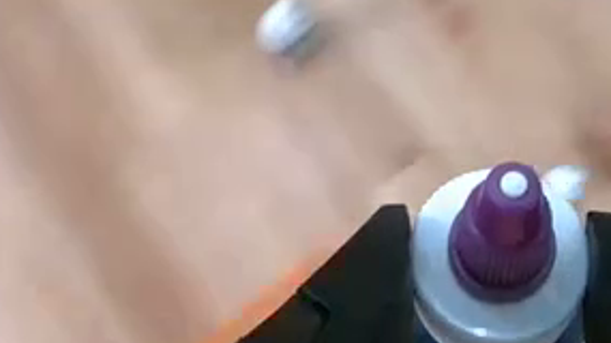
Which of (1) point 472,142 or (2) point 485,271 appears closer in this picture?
(2) point 485,271

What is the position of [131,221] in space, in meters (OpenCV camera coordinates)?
(-0.077, 0.023, 0.348)

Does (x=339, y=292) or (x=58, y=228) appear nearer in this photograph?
(x=339, y=292)

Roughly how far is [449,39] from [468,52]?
0.48 inches

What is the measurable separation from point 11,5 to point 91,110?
0.07 meters

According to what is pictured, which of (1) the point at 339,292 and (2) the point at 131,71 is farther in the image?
(2) the point at 131,71

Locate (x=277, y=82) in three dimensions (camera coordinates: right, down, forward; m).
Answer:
(-0.012, -0.045, 0.357)

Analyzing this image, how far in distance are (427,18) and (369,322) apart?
310mm

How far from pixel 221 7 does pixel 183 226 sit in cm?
11.2

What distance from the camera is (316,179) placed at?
13.63 inches

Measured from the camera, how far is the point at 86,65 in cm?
36.6

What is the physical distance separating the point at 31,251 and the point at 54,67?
89 mm

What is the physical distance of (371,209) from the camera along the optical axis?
0.34m

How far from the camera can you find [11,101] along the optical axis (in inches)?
14.33

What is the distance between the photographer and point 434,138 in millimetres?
347

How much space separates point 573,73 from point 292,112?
0.487 feet

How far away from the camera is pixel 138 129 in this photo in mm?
357

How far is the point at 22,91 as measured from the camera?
1.197ft

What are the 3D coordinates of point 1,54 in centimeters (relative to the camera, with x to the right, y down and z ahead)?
(-14.3, -5.8, 36.9)

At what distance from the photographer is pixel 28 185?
355mm

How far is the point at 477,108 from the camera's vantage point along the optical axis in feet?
1.14
